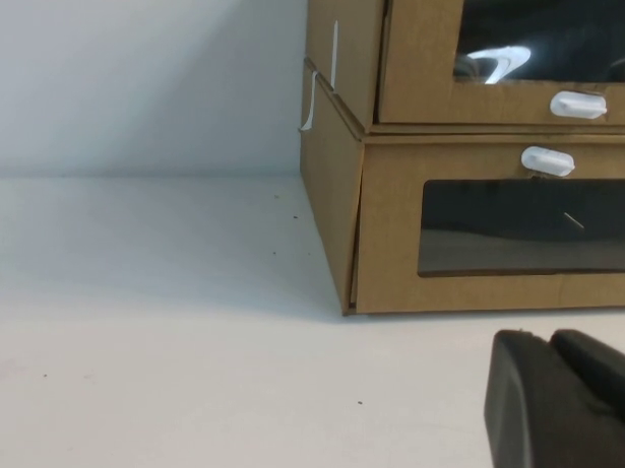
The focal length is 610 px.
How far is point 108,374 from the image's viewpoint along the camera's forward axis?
391 millimetres

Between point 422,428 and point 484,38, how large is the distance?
24.3 cm

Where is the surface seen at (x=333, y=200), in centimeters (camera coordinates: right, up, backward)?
(1.7, 2.8, -50.4)

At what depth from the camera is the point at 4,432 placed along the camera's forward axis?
34.1 cm

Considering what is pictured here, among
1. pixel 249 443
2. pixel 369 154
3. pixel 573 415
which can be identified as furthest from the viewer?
pixel 369 154

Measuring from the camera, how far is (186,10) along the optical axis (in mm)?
655

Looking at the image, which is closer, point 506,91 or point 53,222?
point 506,91

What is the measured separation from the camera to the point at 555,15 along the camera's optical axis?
39.6 centimetres

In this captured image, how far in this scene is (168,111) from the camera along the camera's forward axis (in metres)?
0.698

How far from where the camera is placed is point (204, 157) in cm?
72.8

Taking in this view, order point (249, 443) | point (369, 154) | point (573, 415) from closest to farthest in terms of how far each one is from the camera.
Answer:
point (573, 415)
point (249, 443)
point (369, 154)

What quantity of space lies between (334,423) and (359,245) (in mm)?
127

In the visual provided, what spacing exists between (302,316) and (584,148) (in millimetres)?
228

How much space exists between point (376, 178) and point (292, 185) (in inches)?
12.23

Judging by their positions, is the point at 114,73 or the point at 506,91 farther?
the point at 114,73

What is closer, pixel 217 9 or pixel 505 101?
pixel 505 101

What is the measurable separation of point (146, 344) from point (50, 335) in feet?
0.223

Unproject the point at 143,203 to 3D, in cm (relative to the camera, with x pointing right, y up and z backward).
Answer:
(-17.6, 3.2, -64.1)

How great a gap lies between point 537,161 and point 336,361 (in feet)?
0.615

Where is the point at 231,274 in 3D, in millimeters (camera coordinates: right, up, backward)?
(-69, -34, -517)

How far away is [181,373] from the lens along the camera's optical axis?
396mm

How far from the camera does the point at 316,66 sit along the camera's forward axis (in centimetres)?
59.7

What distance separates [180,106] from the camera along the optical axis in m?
0.698
